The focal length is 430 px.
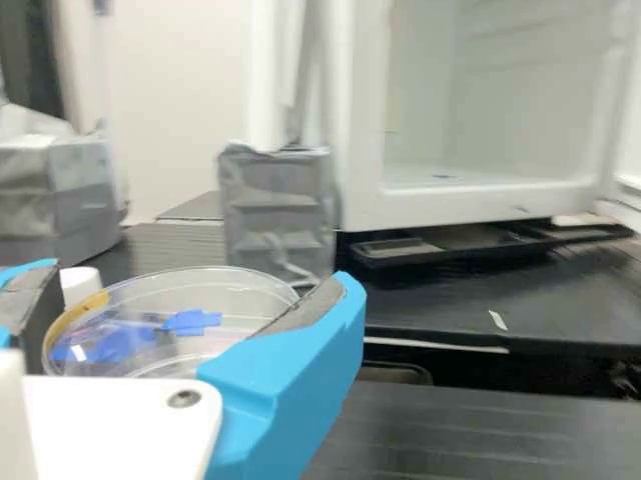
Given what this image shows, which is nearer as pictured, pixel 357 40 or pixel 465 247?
pixel 357 40

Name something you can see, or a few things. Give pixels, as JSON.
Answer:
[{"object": "clear round dish", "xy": [165, 326]}]

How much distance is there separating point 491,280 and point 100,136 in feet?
1.30

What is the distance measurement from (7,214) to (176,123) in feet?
3.14

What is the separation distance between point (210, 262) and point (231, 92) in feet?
3.00

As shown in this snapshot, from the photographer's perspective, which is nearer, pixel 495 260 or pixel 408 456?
pixel 408 456

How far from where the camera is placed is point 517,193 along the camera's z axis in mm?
440

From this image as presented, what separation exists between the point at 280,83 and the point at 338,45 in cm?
5.3

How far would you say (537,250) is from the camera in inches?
16.25

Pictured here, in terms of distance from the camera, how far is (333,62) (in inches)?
13.79

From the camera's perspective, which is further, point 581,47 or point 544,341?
point 581,47

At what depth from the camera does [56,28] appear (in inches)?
46.99

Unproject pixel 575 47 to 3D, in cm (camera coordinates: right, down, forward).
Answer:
(27.4, -21.1, 48.3)

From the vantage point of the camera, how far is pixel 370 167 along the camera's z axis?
37.0 cm

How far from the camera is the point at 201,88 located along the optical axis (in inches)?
48.23

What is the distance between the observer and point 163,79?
1251 mm

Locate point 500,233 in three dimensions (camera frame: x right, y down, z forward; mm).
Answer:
(181, -6, 453)

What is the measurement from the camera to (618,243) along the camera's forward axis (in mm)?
487
